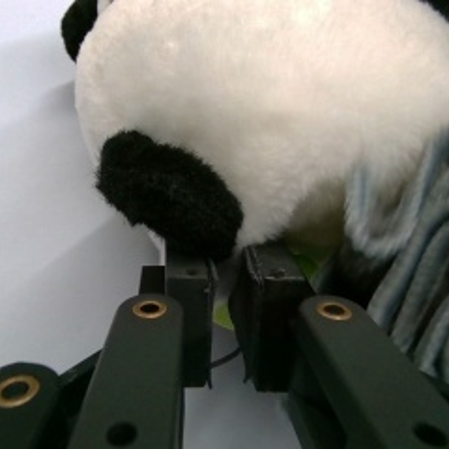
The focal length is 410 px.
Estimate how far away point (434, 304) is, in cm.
10.9
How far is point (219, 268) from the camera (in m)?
0.100
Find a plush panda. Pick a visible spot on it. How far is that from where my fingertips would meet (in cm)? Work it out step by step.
Where the fingertips would meet: at (216, 251), depth ≈ 11.4 cm
Plush panda: at (246, 96), depth ≈ 10.8 cm
Forward = object depth − fingertip depth = 10.8 − 11.4 = -0.6 cm
Right of the fingertips ≈ 0.7 cm
Down from the fingertips ≈ -4.2 cm
Total distance = √(forward² + right² + down²) = √((-0.6)² + 0.7² + (-4.2)²) = 4.3 cm
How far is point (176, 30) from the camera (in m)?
0.109
